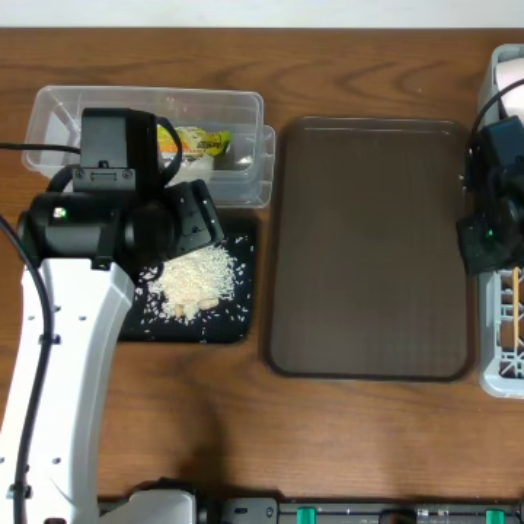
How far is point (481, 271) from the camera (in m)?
0.764
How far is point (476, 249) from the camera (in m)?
0.763
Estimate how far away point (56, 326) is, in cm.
44.2
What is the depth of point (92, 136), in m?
0.528
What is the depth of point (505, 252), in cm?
72.4
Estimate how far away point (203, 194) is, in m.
0.680
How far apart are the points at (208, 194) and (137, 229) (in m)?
0.191
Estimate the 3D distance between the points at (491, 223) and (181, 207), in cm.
32.7
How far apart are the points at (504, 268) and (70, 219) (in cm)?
48.0
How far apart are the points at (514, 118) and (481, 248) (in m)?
0.162
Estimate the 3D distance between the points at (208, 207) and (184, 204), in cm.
2.8
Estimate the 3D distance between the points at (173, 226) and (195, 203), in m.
0.038
